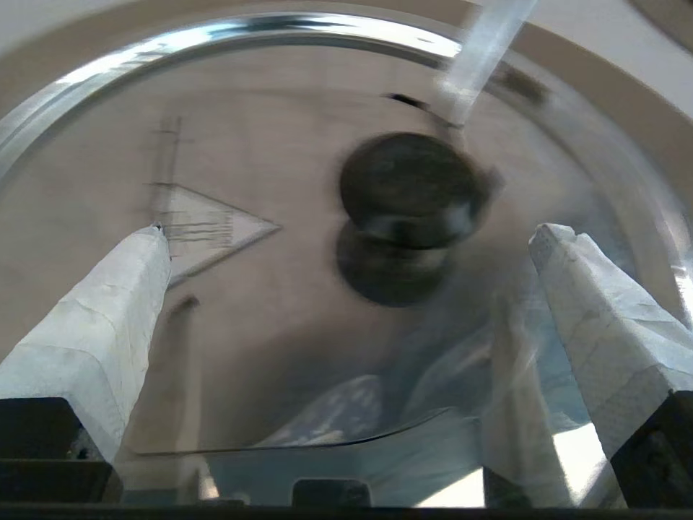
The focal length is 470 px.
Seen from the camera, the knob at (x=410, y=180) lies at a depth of 0.133 m.
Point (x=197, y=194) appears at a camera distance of 0.164 m.
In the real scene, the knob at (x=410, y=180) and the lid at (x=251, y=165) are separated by 0.067 m, point to point.
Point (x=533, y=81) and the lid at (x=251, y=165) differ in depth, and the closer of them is the lid at (x=251, y=165).
